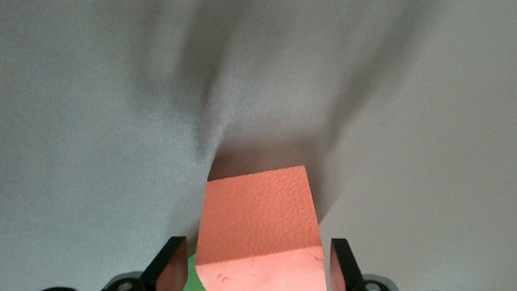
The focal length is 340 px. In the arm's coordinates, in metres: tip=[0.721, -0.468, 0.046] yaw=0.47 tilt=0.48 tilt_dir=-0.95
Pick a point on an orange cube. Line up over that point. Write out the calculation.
Orange cube: pixel (263, 258)
Going straight down, the gripper lands at: (259, 262)
Error right in the picture ≈ 0.002 m
Error up in the picture ≈ 0.019 m
Picture right, in the arm's axes = (cos(yaw), sin(yaw)) = (cos(0.47), sin(0.47)) = (0.892, 0.453)
Picture up, in the arm's axes = (-sin(yaw), cos(yaw)) = (-0.453, 0.892)
Move = error right × picture right + error up × picture up = 0.002 × (0.892, 0.453) + 0.019 × (-0.453, 0.892) = (-0.007, 0.018) m
New position = tip + move = (0.721, -0.468) + (-0.007, 0.018) = (0.714, -0.450) m
Distance to move = √((-0.007)² + 0.018²) = 0.019 m
Already lined up (within 0.02 m)? 0.019 < 0.02, so yes
